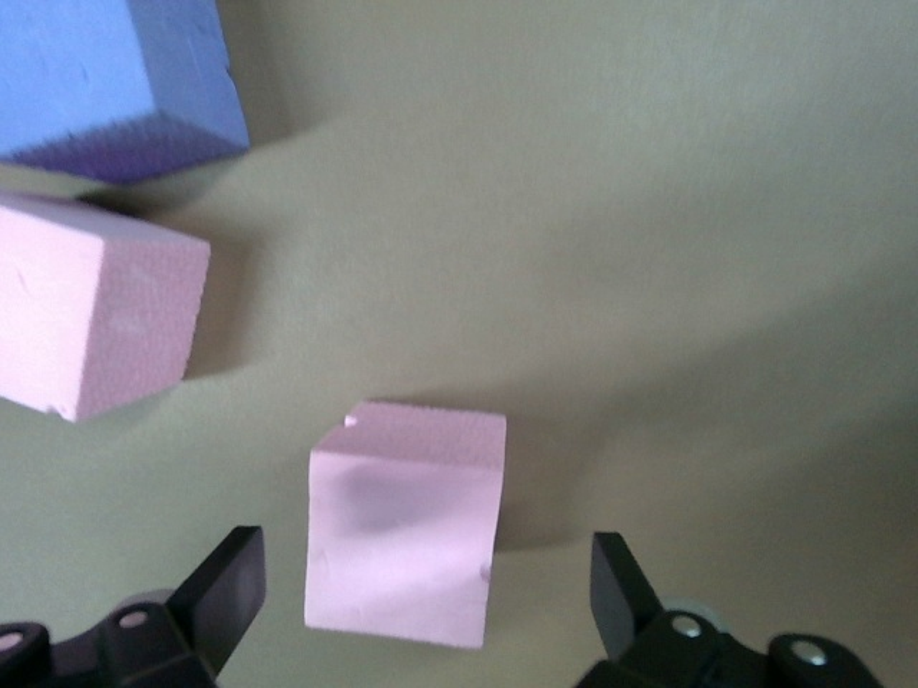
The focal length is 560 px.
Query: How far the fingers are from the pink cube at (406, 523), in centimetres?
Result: 1.2 centimetres
